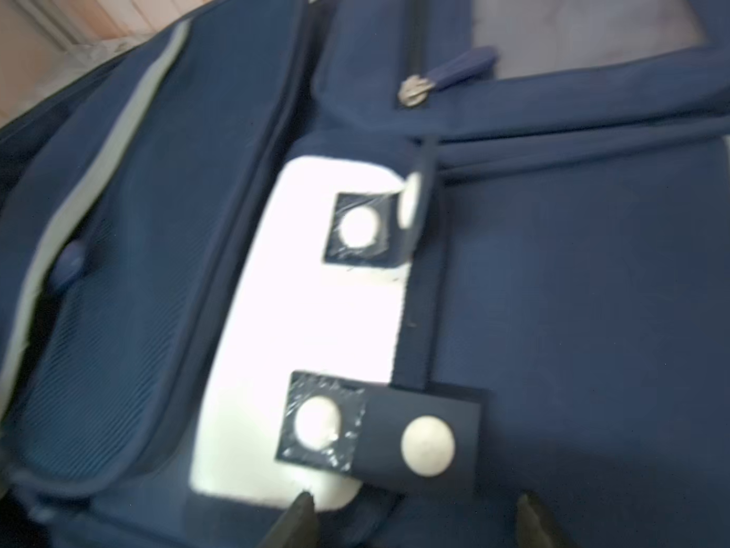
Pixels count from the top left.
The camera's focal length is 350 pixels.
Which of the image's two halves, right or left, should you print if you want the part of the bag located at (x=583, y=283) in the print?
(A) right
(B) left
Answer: A
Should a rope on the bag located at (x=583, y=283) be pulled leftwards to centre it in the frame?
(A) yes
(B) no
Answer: A
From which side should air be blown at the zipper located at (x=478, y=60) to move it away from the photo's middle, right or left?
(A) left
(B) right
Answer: A
